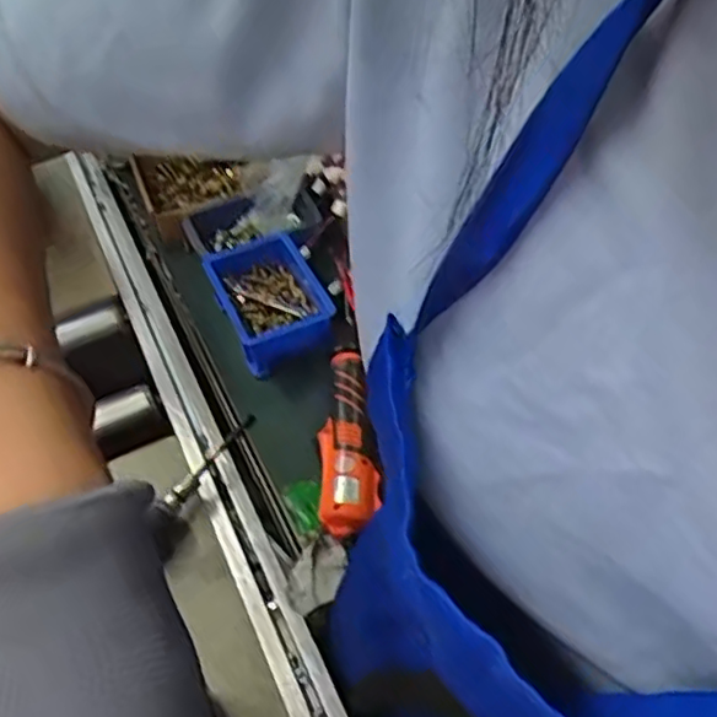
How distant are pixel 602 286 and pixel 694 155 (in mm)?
41

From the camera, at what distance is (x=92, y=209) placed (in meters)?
0.818

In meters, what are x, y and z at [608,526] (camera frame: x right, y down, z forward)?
(0.076, 0.051, 0.230)

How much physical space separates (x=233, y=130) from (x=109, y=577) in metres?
0.147

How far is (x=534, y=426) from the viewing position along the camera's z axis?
0.765ft

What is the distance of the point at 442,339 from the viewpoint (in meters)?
0.241

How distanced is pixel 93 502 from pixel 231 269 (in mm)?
629

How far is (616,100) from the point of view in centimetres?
17.1

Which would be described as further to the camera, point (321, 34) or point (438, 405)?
point (438, 405)

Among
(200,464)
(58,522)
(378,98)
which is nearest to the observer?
(58,522)

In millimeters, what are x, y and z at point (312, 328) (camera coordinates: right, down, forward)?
(-45, -29, 737)

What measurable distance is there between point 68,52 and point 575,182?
0.164 m

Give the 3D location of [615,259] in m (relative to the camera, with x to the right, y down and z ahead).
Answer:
(0.065, -0.025, 0.189)

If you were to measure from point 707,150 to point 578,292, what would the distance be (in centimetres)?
5.0

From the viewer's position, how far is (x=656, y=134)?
0.554 feet

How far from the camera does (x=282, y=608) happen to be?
0.614 meters

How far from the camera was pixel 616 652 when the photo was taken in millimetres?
260

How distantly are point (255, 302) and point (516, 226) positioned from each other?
616mm

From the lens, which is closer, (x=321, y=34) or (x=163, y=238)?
(x=321, y=34)

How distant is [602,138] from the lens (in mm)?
176

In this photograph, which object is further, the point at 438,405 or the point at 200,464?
the point at 200,464

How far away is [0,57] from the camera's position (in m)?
0.246

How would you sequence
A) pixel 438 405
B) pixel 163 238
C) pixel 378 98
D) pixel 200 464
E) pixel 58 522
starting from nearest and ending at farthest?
pixel 58 522
pixel 378 98
pixel 438 405
pixel 200 464
pixel 163 238
